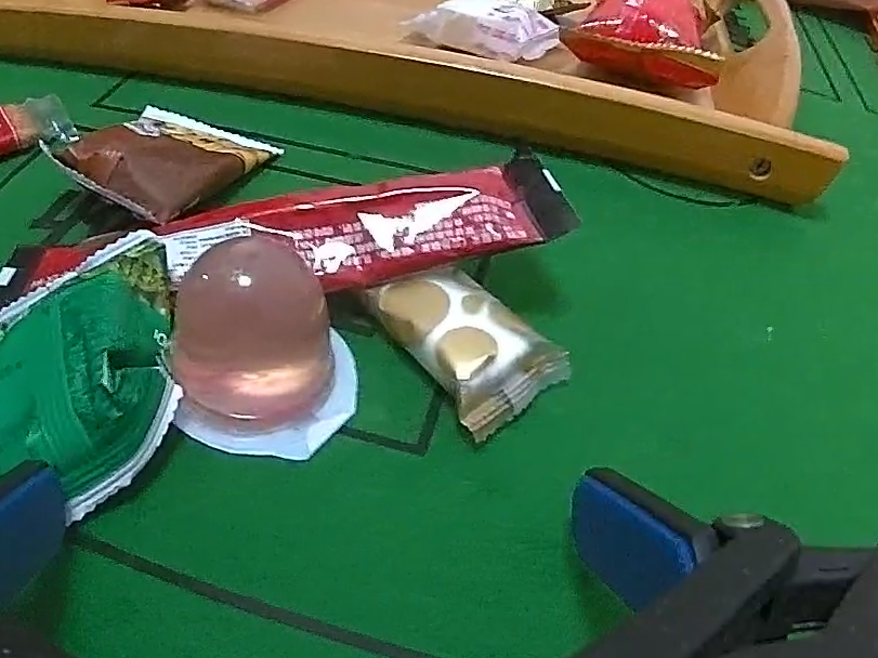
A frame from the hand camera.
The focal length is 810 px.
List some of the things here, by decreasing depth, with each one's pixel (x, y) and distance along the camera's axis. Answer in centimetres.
brown candy wrapper: [158, 166]; 23.2 cm
beige candy wrapper: [493, 364]; 18.0 cm

